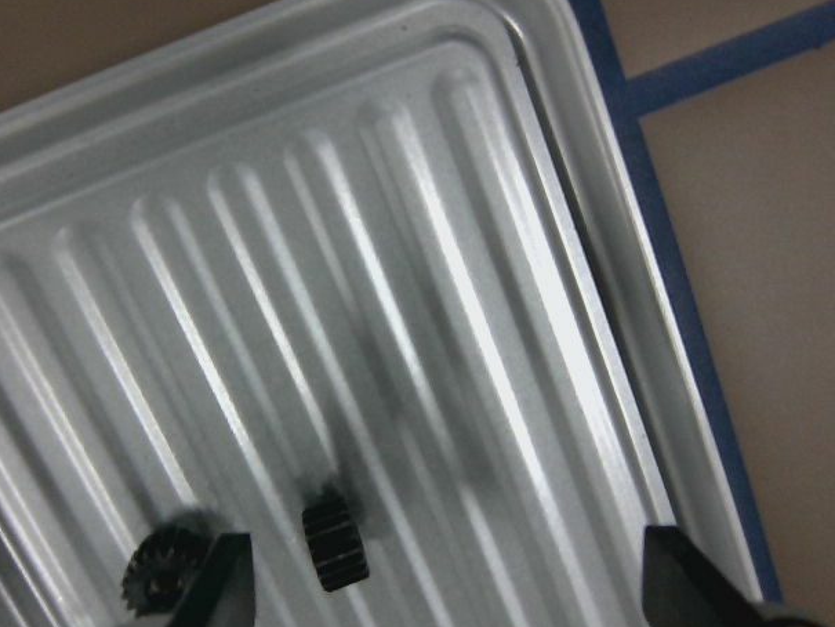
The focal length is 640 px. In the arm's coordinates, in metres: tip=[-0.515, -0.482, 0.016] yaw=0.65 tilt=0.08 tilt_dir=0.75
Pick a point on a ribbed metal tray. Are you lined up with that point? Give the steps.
Ribbed metal tray: at (272, 263)
Spot straight below the gripper: (432, 511)
Error right in the picture ≈ -0.041 m
Error up in the picture ≈ 0.070 m
Picture right, in the arm's axes = (cos(yaw), sin(yaw)) = (cos(0.65), sin(0.65)) = (0.796, 0.605)
Picture up, in the arm's axes = (-sin(yaw), cos(yaw)) = (-0.605, 0.796)
Move = error right × picture right + error up × picture up = -0.041 × (0.796, 0.605) + 0.070 × (-0.605, 0.796) = (-0.075, 0.031) m
Goal = tip + move = (-0.515, -0.482) + (-0.075, 0.031) = (-0.590, -0.451) m
Distance to move = √((-0.075)² + 0.031²) = 0.081 m
Lined up (within 0.02 m)? 0.081 ≥ 0.02, so no
